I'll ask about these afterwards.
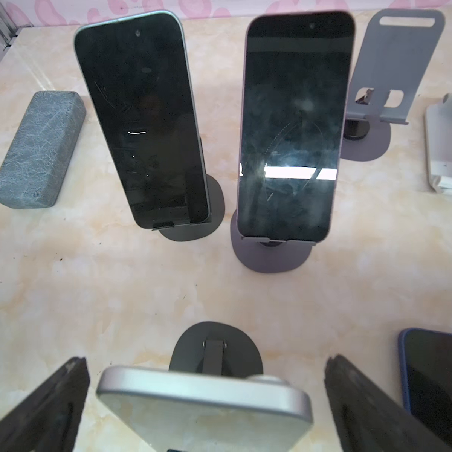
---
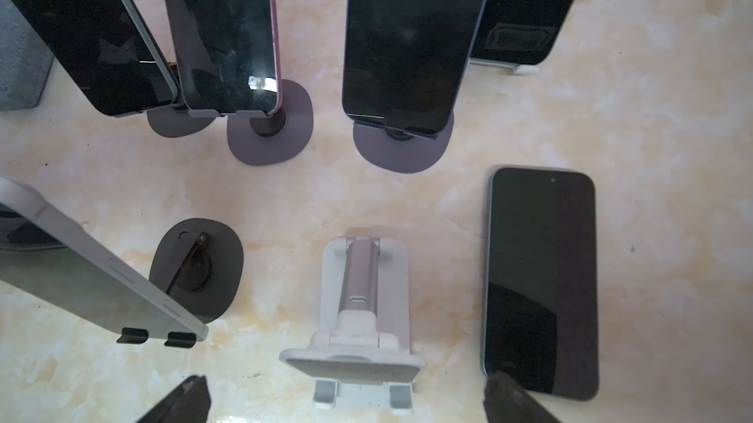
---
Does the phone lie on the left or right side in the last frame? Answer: right
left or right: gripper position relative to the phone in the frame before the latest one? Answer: right
